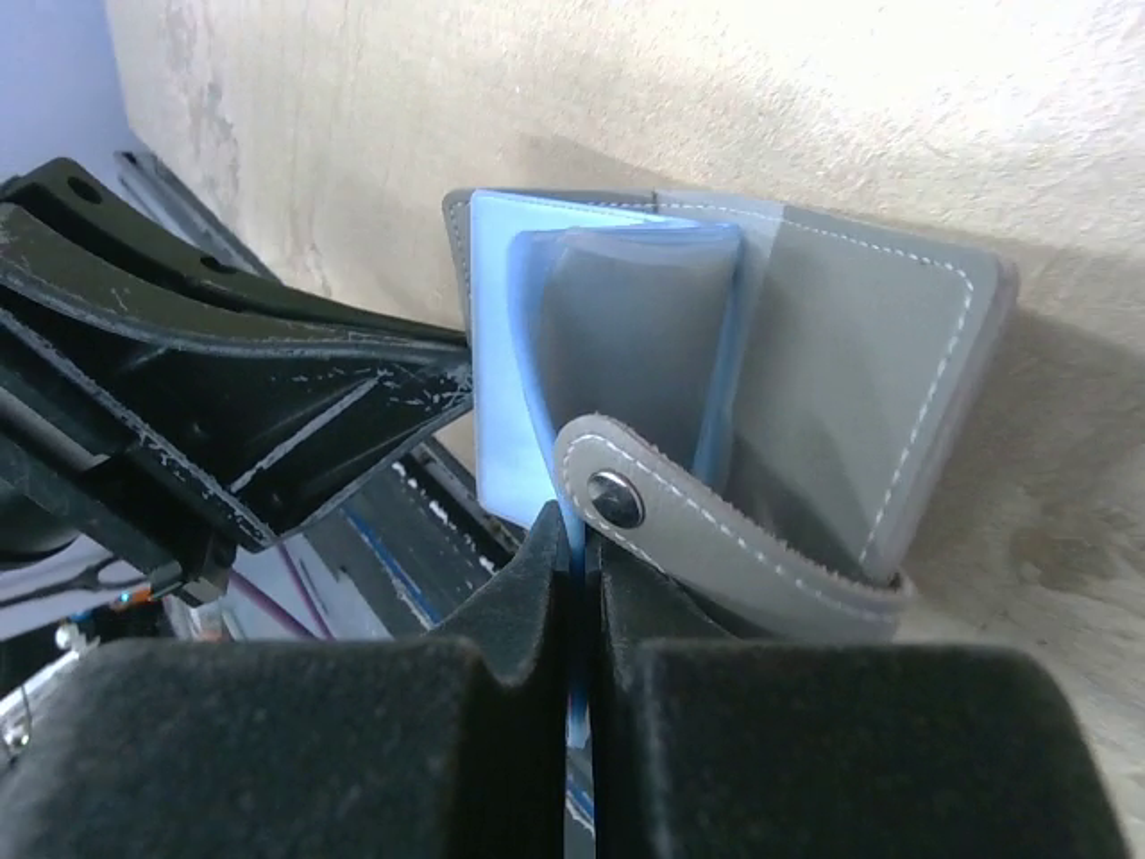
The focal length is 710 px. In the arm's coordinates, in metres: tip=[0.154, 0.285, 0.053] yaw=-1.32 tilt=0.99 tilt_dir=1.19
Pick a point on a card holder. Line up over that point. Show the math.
Card holder: pixel (848, 353)
Where the gripper would land: (714, 461)
Offset right in the image ≈ 0.039 m
Offset up in the image ≈ 0.038 m
Image right, in the arm's axes = (cos(yaw), sin(yaw)) = (cos(-1.32), sin(-1.32)) = (0.248, -0.969)
Image up, in the arm's axes = (-sin(yaw), cos(yaw)) = (0.969, 0.248)
Move = offset right * image right + offset up * image up = 0.039 * (0.248, -0.969) + 0.038 * (0.969, 0.248) = (0.046, -0.028) m
Target = tip + move = (0.154, 0.285) + (0.046, -0.028) = (0.200, 0.257) m
Distance to move = sqrt(0.046^2 + (-0.028)^2) = 0.054 m
Lined up to begin with (within 0.02 m)? 0.054 >= 0.02, so no
